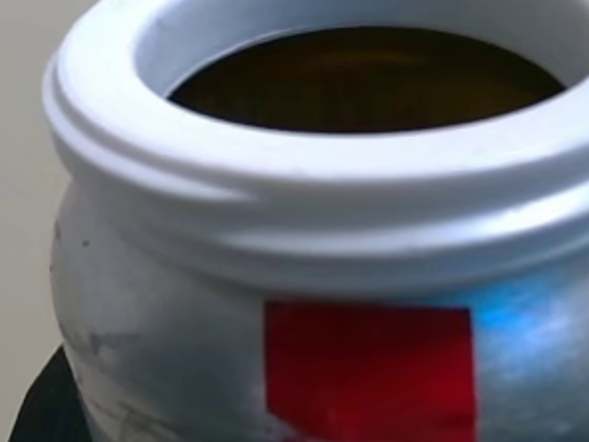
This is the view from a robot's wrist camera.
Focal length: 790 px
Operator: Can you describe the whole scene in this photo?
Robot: A rounded, silvery container with a thick, pale, ridged rim fills most of the view, and its round opening looks dark brown inside. A red patch is on its front, with a bluish glow on the surface to the right. The background is a plain greyish beige, with a dark shape in the lower left corner.
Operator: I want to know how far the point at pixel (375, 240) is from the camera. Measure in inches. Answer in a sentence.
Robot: The distance from the camera to the point at pixel (375, 240) comes out to 2.2 inches.
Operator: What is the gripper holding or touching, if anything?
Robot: No gripper can be clearly made out in this view, so nothing is seen being held.
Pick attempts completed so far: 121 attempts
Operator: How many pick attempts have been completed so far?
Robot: 121 attempts
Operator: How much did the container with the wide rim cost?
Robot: I can't tell its price from a photo.
